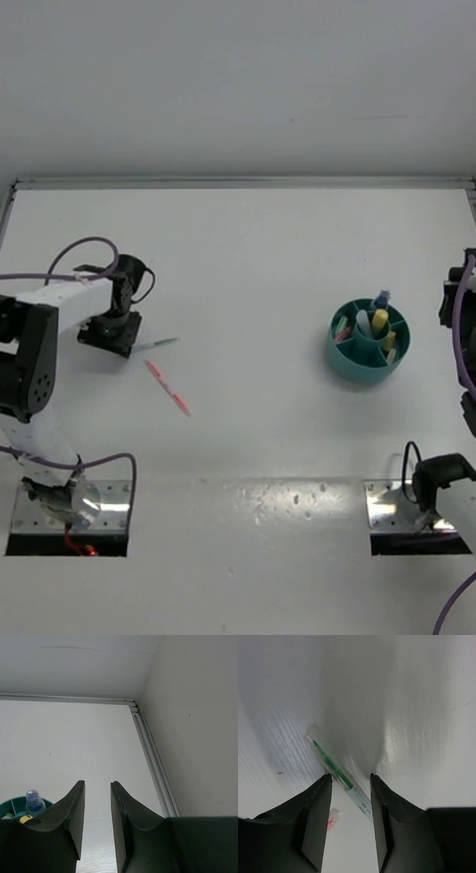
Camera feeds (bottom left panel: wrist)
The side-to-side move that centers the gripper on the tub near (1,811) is 177 millimetres left.
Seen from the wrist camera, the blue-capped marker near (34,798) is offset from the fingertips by 95 millimetres left.
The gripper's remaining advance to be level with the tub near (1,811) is 74 millimetres.
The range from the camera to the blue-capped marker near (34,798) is 285 millimetres.
